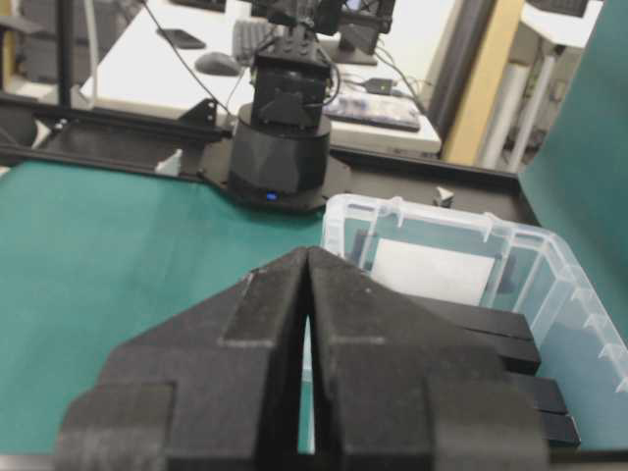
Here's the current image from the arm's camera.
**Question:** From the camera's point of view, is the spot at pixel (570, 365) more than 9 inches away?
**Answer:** yes

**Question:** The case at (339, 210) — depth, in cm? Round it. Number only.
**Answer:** 48

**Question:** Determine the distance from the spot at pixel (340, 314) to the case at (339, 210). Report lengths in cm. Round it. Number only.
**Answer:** 38

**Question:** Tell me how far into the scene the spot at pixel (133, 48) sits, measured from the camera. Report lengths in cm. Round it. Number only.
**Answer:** 139

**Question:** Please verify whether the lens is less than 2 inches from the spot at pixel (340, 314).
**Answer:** no

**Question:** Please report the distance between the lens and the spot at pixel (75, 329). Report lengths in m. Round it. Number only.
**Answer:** 0.56

